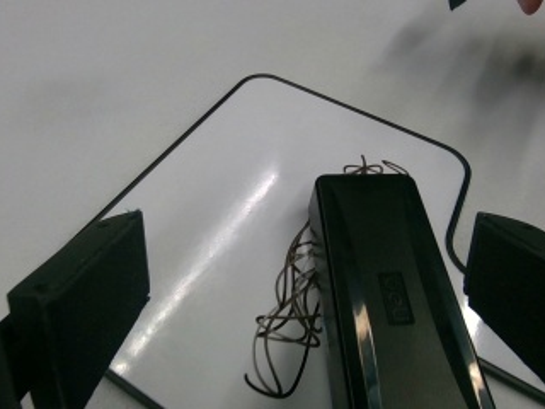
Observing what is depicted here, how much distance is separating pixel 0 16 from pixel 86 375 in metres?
0.352

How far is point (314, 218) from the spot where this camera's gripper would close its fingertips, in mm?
64

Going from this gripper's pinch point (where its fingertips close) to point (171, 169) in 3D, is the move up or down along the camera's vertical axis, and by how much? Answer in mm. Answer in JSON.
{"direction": "up", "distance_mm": 27}

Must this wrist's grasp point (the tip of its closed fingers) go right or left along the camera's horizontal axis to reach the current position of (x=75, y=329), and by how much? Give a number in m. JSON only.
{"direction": "left", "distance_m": 0.045}

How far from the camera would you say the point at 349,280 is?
14.4 cm

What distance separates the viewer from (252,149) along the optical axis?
0.223m

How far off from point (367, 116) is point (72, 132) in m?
0.189

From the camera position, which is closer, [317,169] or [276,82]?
[317,169]

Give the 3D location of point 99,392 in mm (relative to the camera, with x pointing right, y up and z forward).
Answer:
(-68, -74, 145)

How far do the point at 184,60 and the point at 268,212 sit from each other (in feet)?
0.500

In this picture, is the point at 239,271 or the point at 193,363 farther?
the point at 239,271

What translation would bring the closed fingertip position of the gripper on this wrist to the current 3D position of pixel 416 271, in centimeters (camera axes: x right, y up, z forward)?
(4.7, -1.9, 3.4)

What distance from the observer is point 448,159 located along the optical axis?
8.96 inches

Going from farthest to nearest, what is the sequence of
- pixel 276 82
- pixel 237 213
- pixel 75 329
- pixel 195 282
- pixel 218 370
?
pixel 276 82 → pixel 237 213 → pixel 195 282 → pixel 218 370 → pixel 75 329

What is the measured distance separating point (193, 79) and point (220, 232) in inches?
5.26

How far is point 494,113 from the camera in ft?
0.862

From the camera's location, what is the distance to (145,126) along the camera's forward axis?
23.5 cm

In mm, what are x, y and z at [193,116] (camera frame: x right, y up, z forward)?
(-52, 57, 242)

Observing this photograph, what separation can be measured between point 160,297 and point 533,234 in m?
0.143

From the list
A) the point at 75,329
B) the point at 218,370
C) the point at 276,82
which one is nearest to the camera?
the point at 75,329

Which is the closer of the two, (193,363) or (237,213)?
(193,363)

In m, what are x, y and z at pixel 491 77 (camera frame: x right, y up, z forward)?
(0.172, 0.100, 0.287)

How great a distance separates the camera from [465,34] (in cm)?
32.2

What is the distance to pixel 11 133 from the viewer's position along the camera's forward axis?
226 mm

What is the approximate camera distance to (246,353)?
0.155 m

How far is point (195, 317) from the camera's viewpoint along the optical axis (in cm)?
16.3

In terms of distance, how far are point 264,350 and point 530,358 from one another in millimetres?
103
